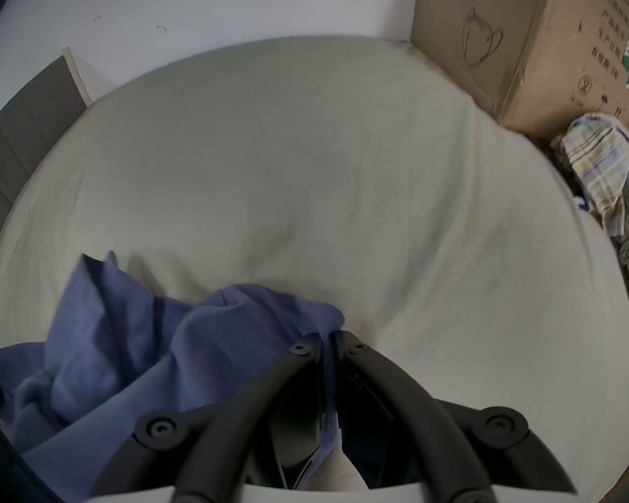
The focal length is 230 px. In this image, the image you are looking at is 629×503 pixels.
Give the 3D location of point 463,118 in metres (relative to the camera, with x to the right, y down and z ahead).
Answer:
(0.206, -0.184, 0.239)

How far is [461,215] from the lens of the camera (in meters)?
0.160

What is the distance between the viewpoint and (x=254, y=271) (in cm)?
15.0

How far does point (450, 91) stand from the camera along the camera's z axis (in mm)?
290

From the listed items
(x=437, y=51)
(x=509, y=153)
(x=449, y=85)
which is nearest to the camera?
(x=509, y=153)

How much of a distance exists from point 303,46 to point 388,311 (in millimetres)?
657

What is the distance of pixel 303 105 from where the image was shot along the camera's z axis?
0.253 m

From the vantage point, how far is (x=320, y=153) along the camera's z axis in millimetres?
202

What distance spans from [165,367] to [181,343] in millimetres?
25

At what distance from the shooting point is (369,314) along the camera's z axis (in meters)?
0.132

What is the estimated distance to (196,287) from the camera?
146mm

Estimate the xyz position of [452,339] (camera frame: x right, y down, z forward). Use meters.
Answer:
(0.083, 0.055, 0.119)

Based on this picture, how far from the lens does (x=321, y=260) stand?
0.151m

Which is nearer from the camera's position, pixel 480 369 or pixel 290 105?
pixel 480 369

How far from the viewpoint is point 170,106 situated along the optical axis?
1.005ft

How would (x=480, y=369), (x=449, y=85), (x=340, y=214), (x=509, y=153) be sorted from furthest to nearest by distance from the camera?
1. (x=449, y=85)
2. (x=509, y=153)
3. (x=340, y=214)
4. (x=480, y=369)

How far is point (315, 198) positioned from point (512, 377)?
0.640 ft

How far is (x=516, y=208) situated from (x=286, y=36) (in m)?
0.856

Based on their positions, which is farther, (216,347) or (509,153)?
(509,153)

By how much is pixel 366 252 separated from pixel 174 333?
0.451 ft

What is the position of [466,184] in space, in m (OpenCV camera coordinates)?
(0.140, -0.061, 0.176)

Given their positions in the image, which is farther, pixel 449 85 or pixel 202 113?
pixel 449 85

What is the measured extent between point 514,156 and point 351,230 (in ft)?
0.819
